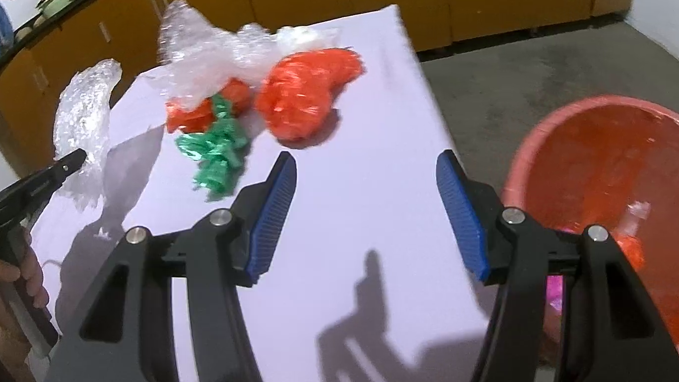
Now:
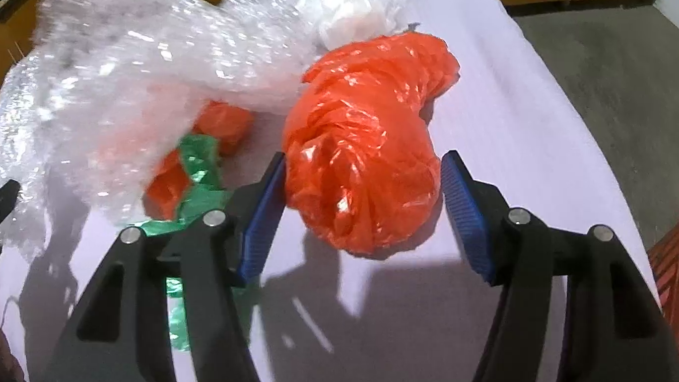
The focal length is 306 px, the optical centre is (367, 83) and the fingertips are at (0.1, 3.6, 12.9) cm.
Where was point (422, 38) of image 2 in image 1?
[335, 50]
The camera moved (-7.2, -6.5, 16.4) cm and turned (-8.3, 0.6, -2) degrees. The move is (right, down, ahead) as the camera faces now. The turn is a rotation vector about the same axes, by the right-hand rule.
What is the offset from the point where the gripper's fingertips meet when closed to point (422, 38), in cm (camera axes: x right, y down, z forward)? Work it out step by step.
Match in image 1: (335, 50)
Lens distortion: small
With the camera's turn undone = (335, 50) rotated by (8.3, -0.6, 2) degrees = (333, 3)
Parallax in x = 333 - 422 = -89 px
Pixels from centre = 333 - 367 = -34 px
Depth = (focal length · move right - pixels from centre · move ahead) / parallax = (306 · (-7.2) - (-34) · 16.4) / (-89) = (-2203.2 - (-557.6)) / (-89) = -1645.6 / (-89) = 18.5 cm
Right of the camera = (x - centre x) · depth / focal length = (422 - 367) · 18.5 / 306 = 3.3 cm
Down from the camera = (y - centre y) · depth / focal length = (38 - 83) · 18.5 / 306 = -2.7 cm
Offset = (right, down, depth) - fingertips = (3.3, -2.7, 18.5) - (0.1, 3.6, 12.9) = (3.2, -6.3, 5.6) cm
Would the fingertips close on that exact spot? no
